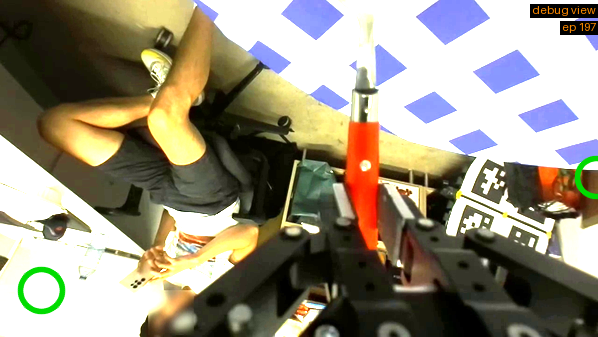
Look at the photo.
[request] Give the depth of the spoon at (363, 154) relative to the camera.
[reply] Looks like 0.5 feet.
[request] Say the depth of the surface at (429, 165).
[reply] Maybe 5.0 feet.
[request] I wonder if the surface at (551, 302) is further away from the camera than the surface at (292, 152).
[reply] No
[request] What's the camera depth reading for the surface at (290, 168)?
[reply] Roughly 5.0 feet from the viewpoint.
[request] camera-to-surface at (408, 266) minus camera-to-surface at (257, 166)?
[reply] -4.1 feet, approximately.
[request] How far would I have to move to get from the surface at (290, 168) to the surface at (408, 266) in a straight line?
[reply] Just about 4.6 feet.
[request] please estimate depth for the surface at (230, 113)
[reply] It's 4.9 feet away.
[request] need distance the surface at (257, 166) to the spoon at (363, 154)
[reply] Straight line: 4.0 feet.
